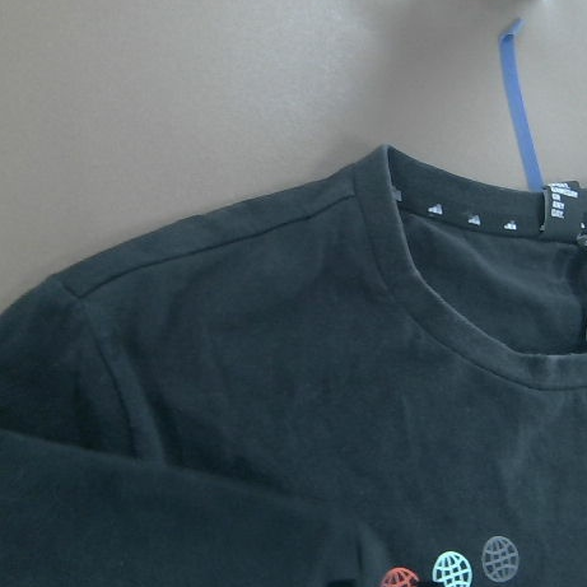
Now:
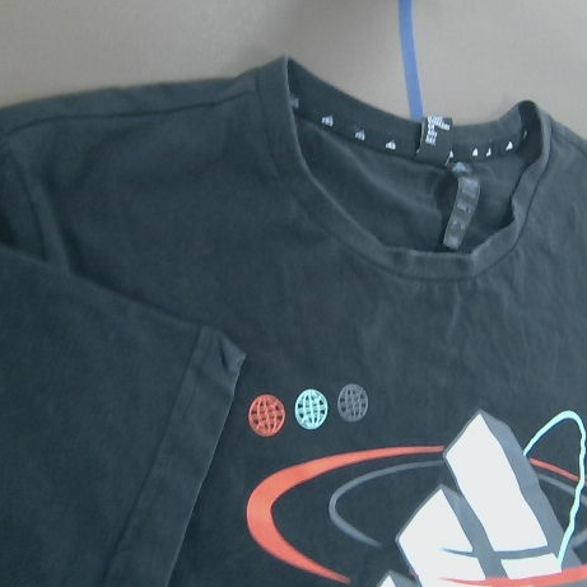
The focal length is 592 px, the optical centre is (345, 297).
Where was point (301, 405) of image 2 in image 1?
[439, 574]
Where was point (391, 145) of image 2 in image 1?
[511, 226]
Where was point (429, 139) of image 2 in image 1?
[556, 212]
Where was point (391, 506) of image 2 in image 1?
out of view
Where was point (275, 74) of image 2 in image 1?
[375, 171]
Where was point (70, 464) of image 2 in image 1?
out of view
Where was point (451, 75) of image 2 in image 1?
[570, 129]
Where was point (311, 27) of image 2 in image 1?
[406, 101]
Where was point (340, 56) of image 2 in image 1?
[442, 130]
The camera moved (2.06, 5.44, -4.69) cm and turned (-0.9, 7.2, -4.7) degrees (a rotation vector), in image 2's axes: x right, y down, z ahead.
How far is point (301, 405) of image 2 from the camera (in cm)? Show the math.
Same point in image 1: (439, 574)
Lens distortion: small
Corrected for the turn = (439, 574) rotated by (0.9, -7.2, 4.7) degrees = (341, 564)
Parallax in y = 564 - 405 = 159 px
Pixels from centre = 564 - 297 = 267 px
Depth = (focal length * move down - pixels from centre * move ahead) / parallax = (592 * 5.44 - 267 * (-4.69)) / 159 = (3220.48 - (-1252.23)) / 159 = 4472.71 / 159 = 28.1 cm
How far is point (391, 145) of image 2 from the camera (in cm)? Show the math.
Same point in image 1: (511, 226)
Lens distortion: small
Corrected for the turn = (511, 226) rotated by (0.9, -7.2, 4.7) degrees = (439, 229)
Parallax in y = 229 - 145 = 84 px
Pixels from centre = 229 - 297 = -68 px
Depth = (focal length * move down - pixels from centre * move ahead) / parallax = (592 * 5.44 - (-68) * (-4.69)) / 84 = (3220.48 - 318.92) / 84 = 2901.56 / 84 = 34.5 cm
